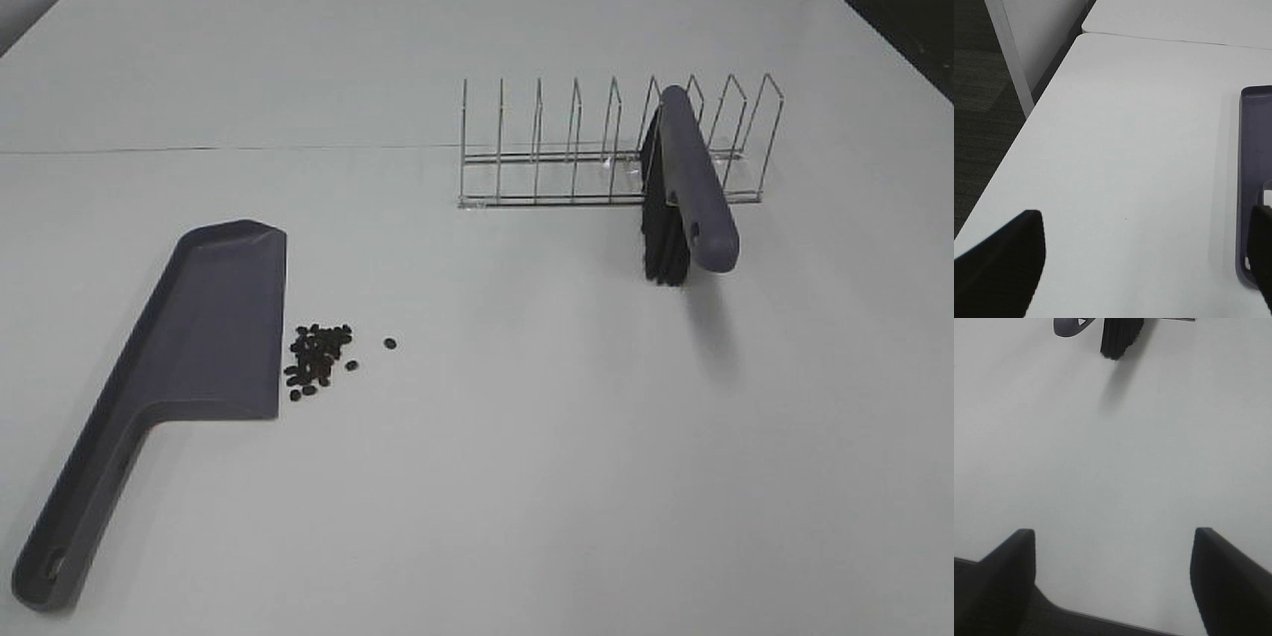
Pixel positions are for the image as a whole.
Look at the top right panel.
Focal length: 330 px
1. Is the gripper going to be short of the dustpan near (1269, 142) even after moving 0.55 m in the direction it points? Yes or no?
no
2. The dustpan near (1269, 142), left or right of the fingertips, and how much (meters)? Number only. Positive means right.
0.203
